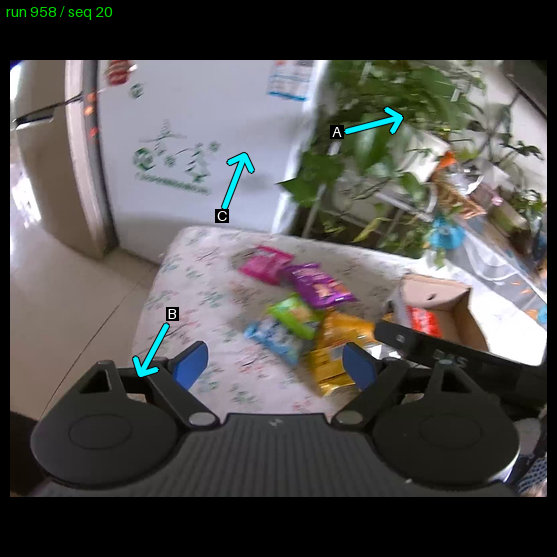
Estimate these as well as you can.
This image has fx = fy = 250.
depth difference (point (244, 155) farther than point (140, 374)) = 32.5 cm
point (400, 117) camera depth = 29.1 cm
